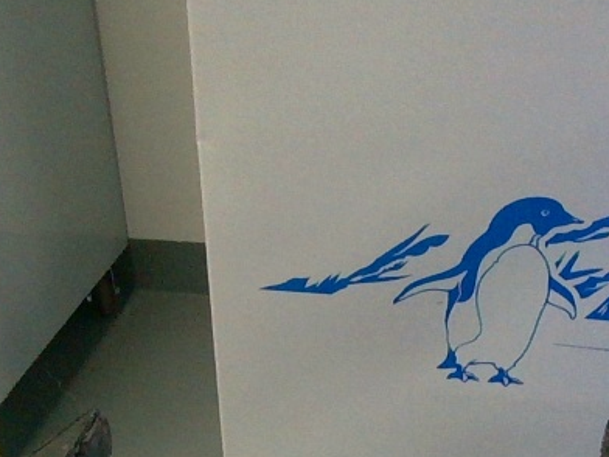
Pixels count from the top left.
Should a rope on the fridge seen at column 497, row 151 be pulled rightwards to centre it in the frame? no
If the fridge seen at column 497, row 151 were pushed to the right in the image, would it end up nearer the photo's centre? no
